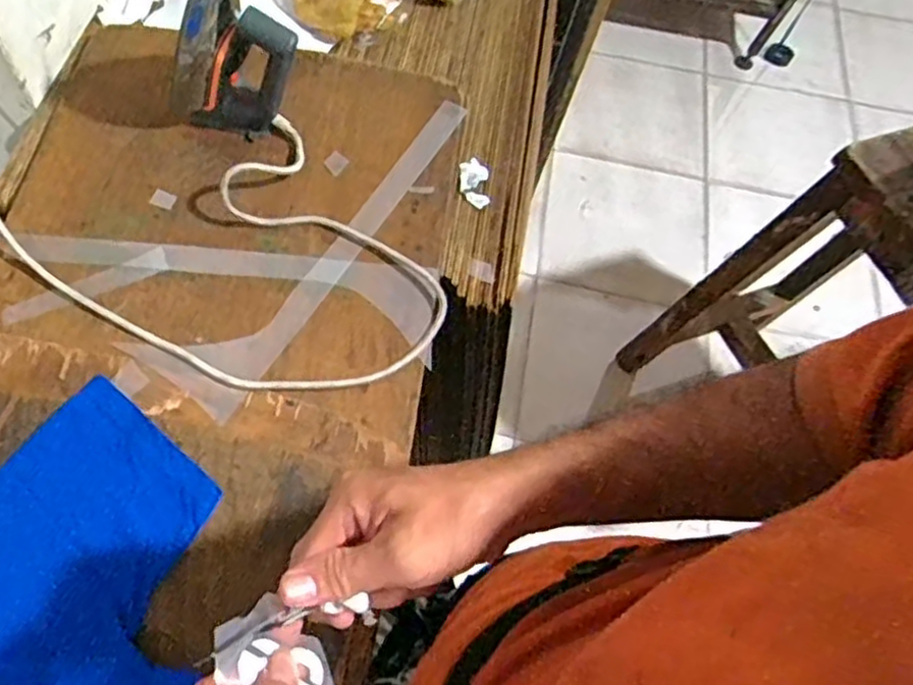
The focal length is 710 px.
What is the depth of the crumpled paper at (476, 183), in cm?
78.8
